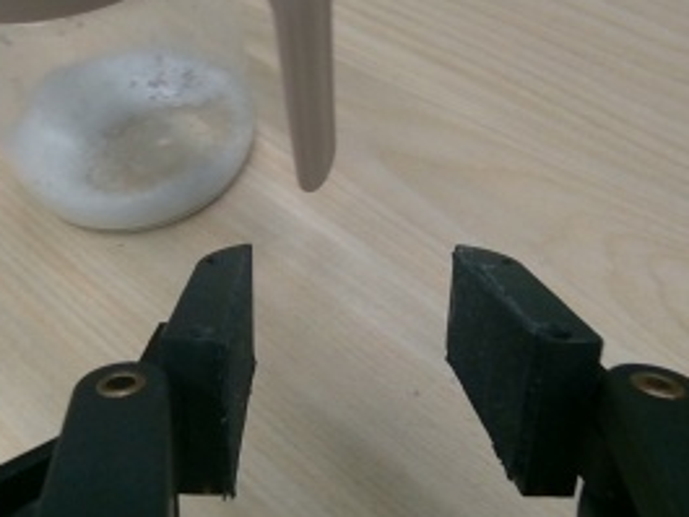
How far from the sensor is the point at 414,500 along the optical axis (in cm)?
13.6

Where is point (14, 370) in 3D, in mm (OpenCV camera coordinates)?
(-89, 30, 145)

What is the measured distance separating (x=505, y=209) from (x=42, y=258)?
0.142 m

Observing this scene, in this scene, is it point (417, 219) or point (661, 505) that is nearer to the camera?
point (661, 505)

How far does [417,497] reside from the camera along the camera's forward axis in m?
0.136

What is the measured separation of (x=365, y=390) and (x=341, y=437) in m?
0.014

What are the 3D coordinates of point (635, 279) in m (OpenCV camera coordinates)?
(0.084, 0.006, 0.171)

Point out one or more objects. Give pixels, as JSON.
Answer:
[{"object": "jar", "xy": [128, 126]}]

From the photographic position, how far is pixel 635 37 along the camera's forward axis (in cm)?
22.7

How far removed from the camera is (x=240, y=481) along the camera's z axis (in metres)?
0.135

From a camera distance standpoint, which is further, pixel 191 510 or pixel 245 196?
pixel 245 196

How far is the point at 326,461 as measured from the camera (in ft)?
0.456

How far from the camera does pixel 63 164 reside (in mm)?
143

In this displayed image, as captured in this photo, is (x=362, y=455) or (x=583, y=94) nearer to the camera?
(x=362, y=455)

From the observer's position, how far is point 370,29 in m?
0.222

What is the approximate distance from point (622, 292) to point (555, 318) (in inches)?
4.10

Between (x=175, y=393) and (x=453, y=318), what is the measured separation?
0.169 ft

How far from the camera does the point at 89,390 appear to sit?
6.5 cm
